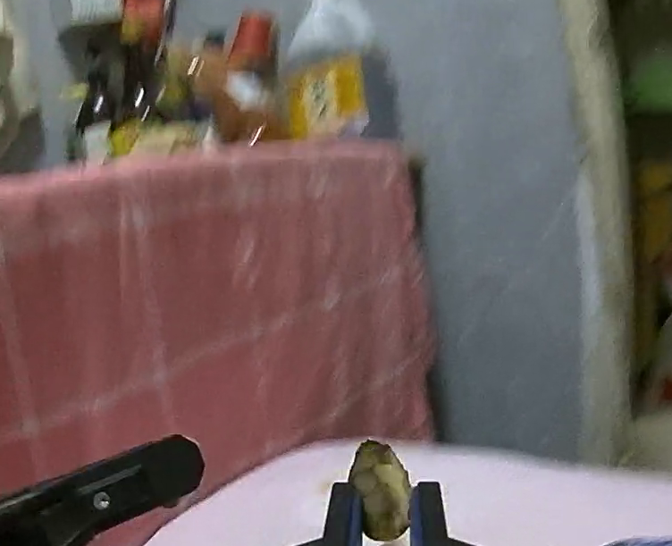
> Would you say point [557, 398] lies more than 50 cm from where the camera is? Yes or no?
Yes
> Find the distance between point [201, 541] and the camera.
Approx. 30.3 cm
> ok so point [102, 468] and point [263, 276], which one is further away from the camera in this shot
Point [263, 276]
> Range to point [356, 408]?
Approx. 54.5 cm
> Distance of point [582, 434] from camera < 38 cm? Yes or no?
No
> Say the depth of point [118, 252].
Approx. 32.6 cm
